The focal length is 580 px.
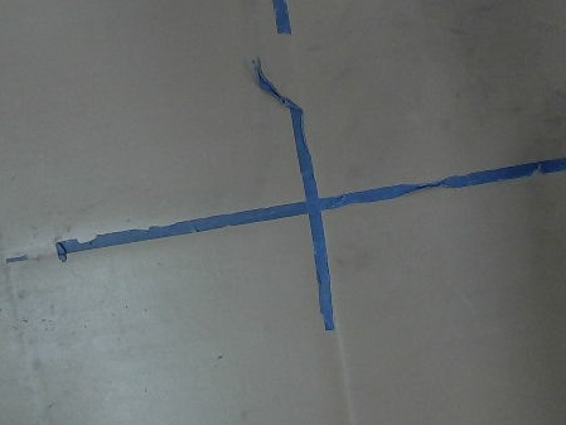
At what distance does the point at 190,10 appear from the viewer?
45.3cm

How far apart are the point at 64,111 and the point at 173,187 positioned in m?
0.103

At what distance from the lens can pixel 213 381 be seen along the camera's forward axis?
1.550 ft

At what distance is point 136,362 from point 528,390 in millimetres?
322

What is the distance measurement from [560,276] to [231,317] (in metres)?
0.266

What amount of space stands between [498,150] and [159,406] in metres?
0.342

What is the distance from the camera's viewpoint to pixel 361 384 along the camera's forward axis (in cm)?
47.5

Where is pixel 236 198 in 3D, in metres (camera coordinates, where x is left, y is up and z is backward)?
(0.037, 0.011, -0.463)

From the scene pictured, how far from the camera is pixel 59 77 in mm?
455

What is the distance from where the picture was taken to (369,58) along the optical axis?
45.8cm

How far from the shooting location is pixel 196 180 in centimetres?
46.2

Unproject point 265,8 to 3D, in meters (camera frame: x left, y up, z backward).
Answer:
(0.014, 0.157, -0.454)

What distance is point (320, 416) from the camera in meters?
0.476

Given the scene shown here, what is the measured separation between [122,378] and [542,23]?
436mm

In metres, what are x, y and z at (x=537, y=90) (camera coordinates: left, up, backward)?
(-0.198, 0.095, -0.462)

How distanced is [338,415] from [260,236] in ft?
0.531

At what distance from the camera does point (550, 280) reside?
47.1 centimetres

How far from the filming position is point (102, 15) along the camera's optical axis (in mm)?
453
